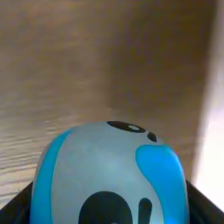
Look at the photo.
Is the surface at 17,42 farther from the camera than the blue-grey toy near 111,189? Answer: Yes
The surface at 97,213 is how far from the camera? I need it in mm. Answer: 70
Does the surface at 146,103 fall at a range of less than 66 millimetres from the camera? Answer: No
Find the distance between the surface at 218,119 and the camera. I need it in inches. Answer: 6.6
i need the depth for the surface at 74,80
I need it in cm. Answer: 14.4
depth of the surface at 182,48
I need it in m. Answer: 0.150
